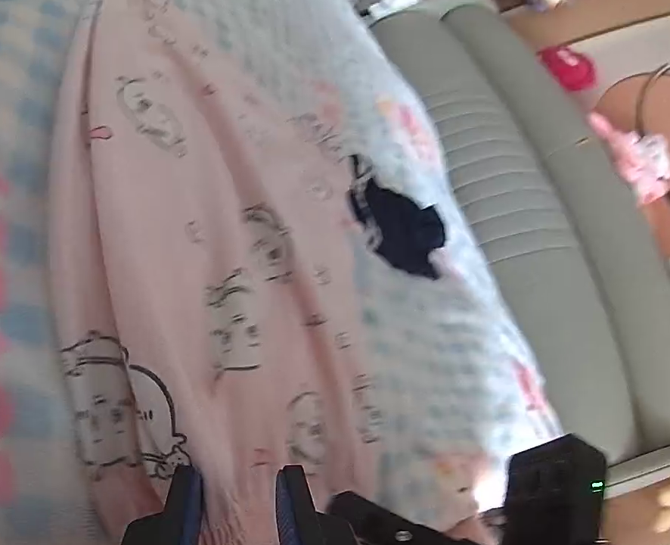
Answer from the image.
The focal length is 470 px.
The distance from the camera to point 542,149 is 112.4 cm.
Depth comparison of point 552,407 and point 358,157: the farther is point 552,407.
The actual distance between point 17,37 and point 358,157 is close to 45.1 cm.
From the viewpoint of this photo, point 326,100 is 66.6 cm away.
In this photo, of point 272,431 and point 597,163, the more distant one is point 597,163.
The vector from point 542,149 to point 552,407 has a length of 65.8 cm.
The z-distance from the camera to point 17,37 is 14.9 cm.
